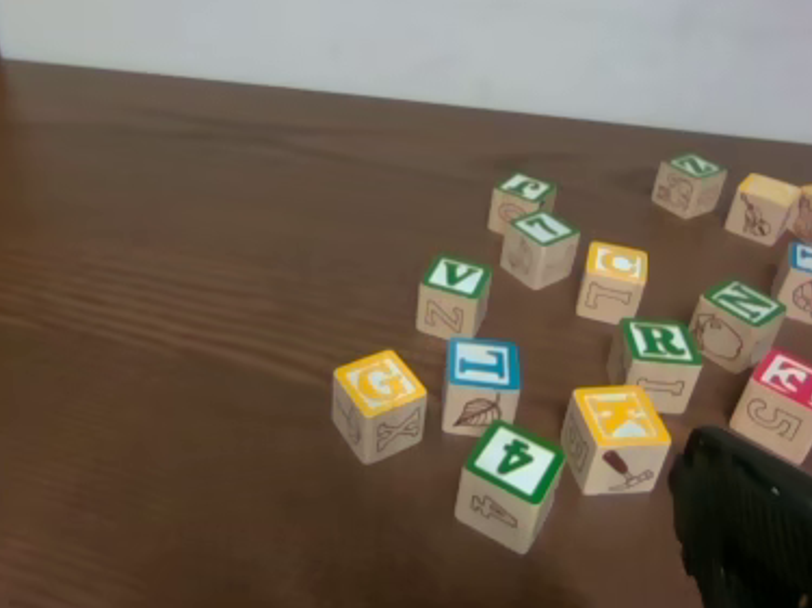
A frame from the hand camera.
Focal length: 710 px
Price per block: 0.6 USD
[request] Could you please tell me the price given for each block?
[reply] The price given is 0.6 USD per block.
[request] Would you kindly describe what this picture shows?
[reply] Wooden blocks with colourful letters and numbers are scattered on a dark brown wooden surface, with a black gripper part at the lower right.
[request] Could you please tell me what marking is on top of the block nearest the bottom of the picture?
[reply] A green-bordered number 4
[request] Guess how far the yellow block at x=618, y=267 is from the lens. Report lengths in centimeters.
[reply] Approximately 36.2 cm.
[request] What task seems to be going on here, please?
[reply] A gripper seems to be picking up or sorting small blocks on a table.
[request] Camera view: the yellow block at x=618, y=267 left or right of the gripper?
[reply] Right.
